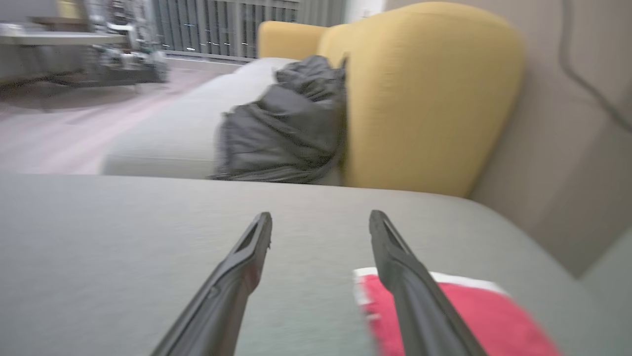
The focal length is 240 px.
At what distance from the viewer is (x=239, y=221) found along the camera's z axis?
1.019ft

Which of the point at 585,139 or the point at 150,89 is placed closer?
the point at 585,139

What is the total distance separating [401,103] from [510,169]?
0.260m

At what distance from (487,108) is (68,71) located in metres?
3.413

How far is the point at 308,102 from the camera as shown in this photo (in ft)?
1.837

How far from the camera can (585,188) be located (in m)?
0.380

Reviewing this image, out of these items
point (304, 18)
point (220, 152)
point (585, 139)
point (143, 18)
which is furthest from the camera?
point (304, 18)

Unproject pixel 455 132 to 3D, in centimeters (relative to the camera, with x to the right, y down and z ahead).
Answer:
(27.8, -9.1, 49.0)

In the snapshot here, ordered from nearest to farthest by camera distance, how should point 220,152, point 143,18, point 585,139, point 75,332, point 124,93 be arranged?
1. point 75,332
2. point 585,139
3. point 220,152
4. point 124,93
5. point 143,18

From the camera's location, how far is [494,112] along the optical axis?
47.1 cm

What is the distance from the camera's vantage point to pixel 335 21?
305.8 cm

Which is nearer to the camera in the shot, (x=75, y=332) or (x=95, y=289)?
(x=75, y=332)

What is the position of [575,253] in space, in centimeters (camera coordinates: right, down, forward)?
(48.1, 14.0, 43.6)

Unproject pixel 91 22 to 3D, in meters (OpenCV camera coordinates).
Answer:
(-2.143, -1.488, 2.226)

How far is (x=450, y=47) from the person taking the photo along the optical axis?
0.425 m

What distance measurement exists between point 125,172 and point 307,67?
2.575 feet

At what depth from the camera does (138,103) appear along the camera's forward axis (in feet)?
6.153

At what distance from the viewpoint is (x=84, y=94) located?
1970 mm

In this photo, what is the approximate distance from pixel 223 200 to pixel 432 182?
43.7 cm

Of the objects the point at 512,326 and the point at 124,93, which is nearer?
the point at 512,326

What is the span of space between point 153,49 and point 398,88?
2918 millimetres

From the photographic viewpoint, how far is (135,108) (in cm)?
177.1

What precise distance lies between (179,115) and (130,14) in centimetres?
239.9
